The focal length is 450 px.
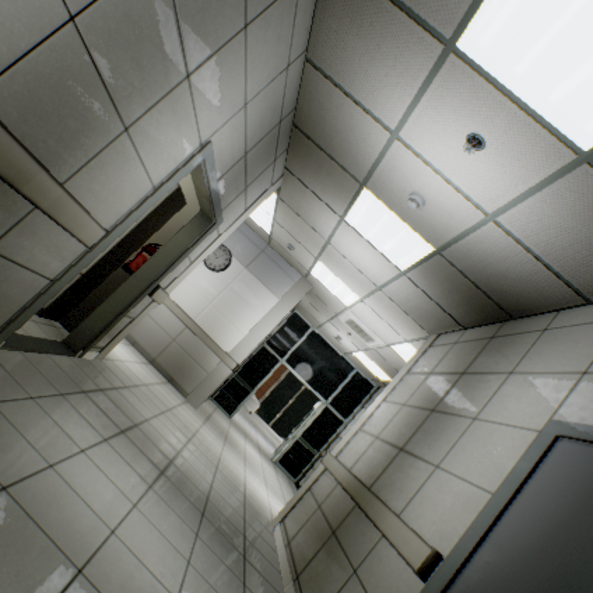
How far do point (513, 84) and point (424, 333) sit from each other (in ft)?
14.6

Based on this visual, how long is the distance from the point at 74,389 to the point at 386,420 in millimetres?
3403

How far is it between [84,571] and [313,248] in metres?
5.74

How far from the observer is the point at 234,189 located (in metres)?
4.74

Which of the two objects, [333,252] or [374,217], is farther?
[333,252]

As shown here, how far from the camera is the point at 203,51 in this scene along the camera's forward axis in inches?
97.8

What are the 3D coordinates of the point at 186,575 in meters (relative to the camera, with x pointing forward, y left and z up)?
(2.76, 0.68, -1.69)

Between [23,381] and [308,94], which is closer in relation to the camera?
[23,381]

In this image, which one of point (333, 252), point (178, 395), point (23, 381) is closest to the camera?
point (23, 381)

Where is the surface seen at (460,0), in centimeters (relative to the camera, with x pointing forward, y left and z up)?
(238, -87, 158)

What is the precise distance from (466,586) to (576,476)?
0.79 meters

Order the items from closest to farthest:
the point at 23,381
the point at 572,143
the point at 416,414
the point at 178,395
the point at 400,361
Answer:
the point at 572,143 < the point at 23,381 < the point at 416,414 < the point at 178,395 < the point at 400,361

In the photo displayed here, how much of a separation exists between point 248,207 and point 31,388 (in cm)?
341

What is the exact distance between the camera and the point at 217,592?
2920mm

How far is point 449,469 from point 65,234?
315 centimetres

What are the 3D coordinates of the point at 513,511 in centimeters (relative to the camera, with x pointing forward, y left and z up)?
(253, -116, -115)

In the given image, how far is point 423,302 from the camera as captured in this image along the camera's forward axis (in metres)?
5.80

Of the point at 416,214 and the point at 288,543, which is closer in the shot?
the point at 416,214

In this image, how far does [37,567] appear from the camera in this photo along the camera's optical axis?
5.79 feet

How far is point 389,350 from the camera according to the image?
340 inches

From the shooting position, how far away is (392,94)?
3.28 m

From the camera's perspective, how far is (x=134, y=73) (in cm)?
217

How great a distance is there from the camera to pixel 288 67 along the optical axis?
356 cm
